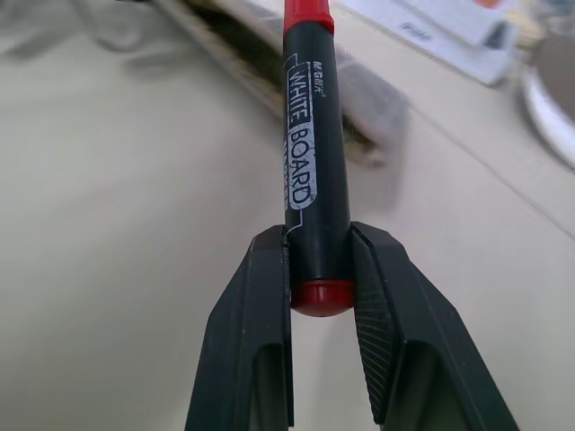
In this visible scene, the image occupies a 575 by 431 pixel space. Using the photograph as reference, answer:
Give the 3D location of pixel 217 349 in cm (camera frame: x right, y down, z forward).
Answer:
(-1.1, 2.3, 5.9)

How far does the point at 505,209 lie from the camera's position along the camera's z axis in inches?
10.27

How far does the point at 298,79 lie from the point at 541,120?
0.293 metres

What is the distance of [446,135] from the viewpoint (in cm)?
29.5

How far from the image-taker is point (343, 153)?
0.106 meters

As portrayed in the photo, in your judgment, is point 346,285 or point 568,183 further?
point 568,183

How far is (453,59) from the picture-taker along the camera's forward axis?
0.342 m

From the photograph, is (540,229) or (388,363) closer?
(388,363)

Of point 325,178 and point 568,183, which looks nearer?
point 325,178

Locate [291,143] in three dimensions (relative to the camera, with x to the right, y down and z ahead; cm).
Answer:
(0.2, -2.1, 10.2)

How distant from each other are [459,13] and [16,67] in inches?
14.15

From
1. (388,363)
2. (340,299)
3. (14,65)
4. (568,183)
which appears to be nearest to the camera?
(388,363)

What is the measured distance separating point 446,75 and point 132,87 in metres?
0.297

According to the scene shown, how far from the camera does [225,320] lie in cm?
6.3

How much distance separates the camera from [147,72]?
22.7 cm

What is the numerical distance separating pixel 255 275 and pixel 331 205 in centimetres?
3.2

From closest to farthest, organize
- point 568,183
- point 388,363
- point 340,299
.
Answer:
point 388,363 → point 340,299 → point 568,183

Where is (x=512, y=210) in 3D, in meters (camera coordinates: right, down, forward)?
(0.172, -0.003, 0.263)

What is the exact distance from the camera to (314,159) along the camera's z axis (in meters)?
0.098

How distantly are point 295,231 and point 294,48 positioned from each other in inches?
2.54

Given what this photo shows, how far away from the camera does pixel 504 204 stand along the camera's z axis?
0.264 metres

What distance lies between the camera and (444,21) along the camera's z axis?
31.9 cm
